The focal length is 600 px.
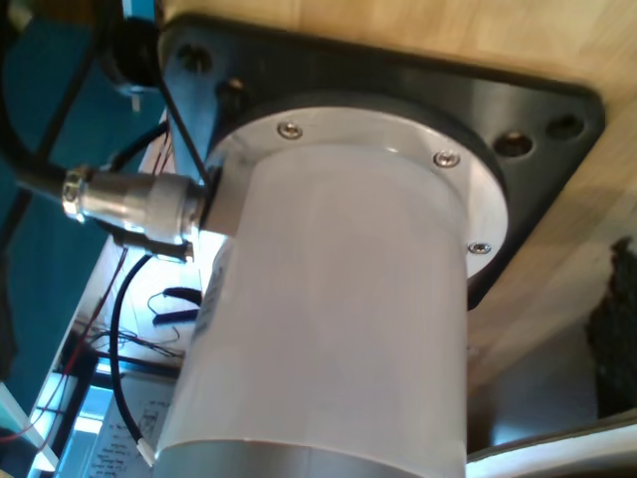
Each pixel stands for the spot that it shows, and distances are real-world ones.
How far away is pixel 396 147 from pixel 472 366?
22.5 centimetres

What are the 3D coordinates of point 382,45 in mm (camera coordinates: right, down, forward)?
(21, -63, 193)

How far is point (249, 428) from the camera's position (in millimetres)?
148

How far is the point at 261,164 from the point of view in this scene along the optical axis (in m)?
0.209

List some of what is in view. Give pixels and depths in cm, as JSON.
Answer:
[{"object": "white arm column", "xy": [329, 328], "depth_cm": 16.1}, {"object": "black mounting plate", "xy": [519, 111], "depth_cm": 19.9}]

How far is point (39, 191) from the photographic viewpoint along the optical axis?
227 mm

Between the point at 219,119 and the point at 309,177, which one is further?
the point at 219,119

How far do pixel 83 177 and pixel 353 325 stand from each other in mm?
115

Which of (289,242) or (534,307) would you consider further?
(534,307)

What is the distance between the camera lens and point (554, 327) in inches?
12.83

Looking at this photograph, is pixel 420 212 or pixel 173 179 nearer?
pixel 420 212

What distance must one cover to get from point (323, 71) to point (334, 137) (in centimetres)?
2.1

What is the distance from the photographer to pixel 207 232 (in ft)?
0.661

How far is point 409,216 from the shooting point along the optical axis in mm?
189

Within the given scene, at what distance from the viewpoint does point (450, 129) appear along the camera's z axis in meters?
0.197

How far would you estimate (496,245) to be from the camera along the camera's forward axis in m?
0.242

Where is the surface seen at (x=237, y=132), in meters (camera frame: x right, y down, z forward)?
(-0.027, -0.038, 0.209)

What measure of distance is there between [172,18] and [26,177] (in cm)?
8.3
